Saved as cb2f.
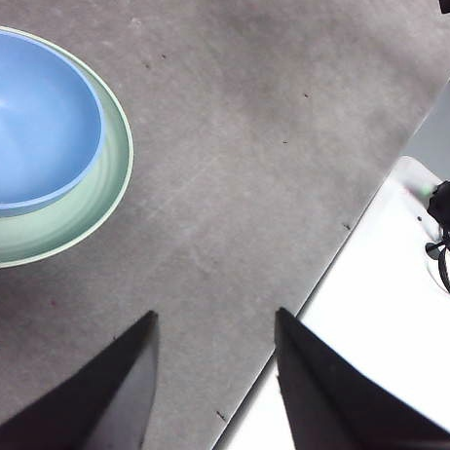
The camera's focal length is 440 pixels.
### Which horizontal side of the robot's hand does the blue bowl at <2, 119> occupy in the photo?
left

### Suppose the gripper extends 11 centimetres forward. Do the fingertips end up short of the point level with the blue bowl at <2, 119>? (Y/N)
Y

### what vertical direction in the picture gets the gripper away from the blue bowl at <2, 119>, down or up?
down

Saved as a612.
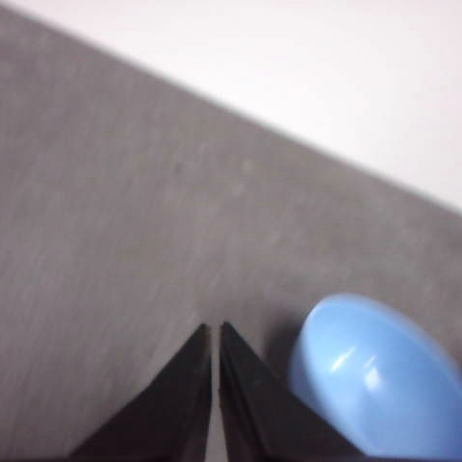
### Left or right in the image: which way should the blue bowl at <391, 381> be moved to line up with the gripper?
left

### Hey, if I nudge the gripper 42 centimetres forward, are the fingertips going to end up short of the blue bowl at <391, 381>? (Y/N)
N

